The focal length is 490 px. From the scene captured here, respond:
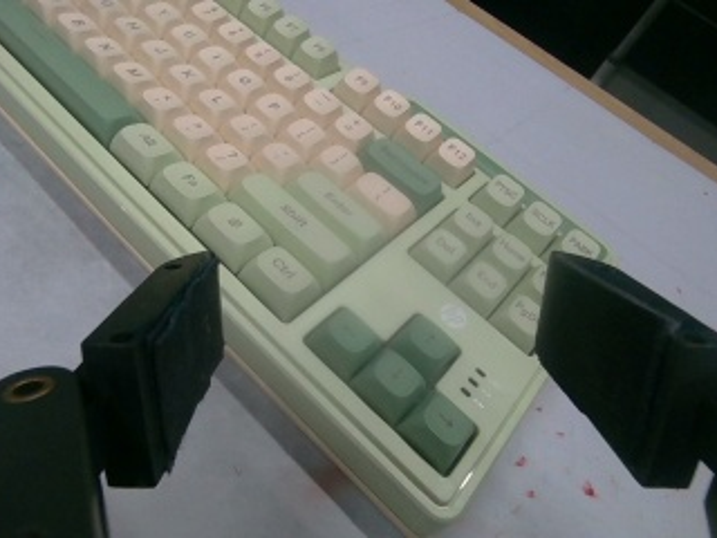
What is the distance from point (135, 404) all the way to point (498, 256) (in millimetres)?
149

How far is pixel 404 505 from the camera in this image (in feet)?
0.451

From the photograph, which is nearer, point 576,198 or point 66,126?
point 66,126

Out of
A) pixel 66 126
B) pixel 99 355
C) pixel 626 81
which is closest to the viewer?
pixel 99 355

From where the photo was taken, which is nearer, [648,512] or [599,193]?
[648,512]

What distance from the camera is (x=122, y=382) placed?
6.6 cm

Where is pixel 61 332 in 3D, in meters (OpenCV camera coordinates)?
(-0.093, 0.020, 0.148)

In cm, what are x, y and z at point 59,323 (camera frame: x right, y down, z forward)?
(-9.4, 1.7, 15.0)

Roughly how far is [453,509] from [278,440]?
55mm

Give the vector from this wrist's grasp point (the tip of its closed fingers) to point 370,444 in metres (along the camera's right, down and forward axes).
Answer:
(-0.001, 0.044, 0.026)

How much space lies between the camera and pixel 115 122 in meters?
0.173

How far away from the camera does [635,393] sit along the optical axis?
3.04 inches

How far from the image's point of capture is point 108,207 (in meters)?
0.167

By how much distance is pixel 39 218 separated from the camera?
0.557 feet

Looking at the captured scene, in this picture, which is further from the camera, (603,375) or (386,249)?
(386,249)

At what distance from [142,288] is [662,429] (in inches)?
3.35

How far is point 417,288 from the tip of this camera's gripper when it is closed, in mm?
66

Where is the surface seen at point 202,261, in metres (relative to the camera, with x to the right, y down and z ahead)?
(-0.030, -0.002, 0.093)

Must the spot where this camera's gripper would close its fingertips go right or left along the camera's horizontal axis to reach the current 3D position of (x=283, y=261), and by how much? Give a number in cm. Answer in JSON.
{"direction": "left", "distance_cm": 2.9}

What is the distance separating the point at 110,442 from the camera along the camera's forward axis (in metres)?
0.069

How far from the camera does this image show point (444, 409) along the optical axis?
144 millimetres

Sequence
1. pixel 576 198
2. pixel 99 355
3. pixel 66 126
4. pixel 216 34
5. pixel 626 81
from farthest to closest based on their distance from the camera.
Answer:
pixel 626 81, pixel 576 198, pixel 216 34, pixel 66 126, pixel 99 355

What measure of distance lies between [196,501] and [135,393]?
0.273 ft

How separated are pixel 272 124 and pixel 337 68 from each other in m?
0.061

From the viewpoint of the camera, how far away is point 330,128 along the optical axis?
20.7 centimetres

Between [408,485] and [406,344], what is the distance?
42 mm

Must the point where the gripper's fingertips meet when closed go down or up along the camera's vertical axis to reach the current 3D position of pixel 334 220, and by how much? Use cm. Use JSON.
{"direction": "up", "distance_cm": 2.4}
